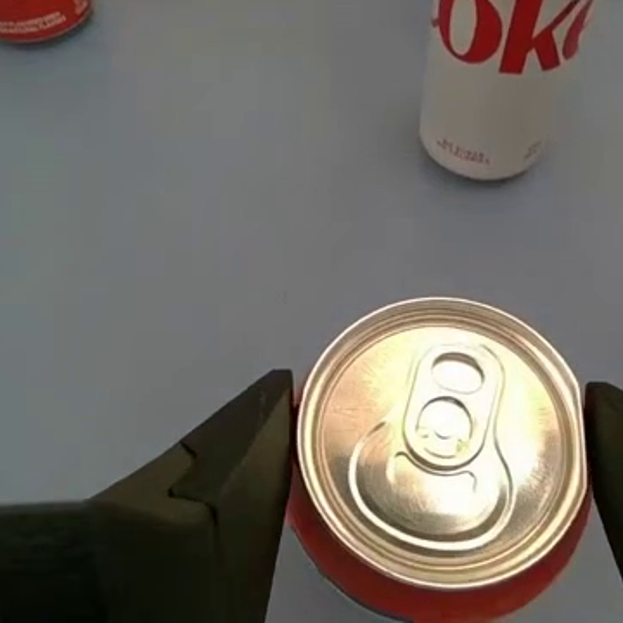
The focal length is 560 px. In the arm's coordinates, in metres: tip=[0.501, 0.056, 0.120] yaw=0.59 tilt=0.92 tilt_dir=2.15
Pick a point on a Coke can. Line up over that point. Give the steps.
Coke can: at (502, 42)
Spot straight below the gripper: (446, 409)
Gap right in the picture ~ 0.032 m
Gap up in the picture ~ 0.163 m
Picture right, in the arm's axes = (cos(yaw), sin(yaw)) = (cos(0.59), sin(0.59)) = (0.831, 0.556)
Picture up, in the arm's axes = (-sin(yaw), cos(yaw)) = (-0.556, 0.831)
Move = gap right * picture right + gap up * picture up = 0.032 * (0.831, 0.556) + 0.163 * (-0.556, 0.831) = (-0.064, 0.153) m
Target = tip + move = (0.501, 0.056) + (-0.064, 0.153) = (0.437, 0.209) m
Distance to move = sqrt((-0.064)**2 + 0.153**2) = 0.166 m
Lined up already (within 0.02 m)? 0.166 >= 0.02, so no
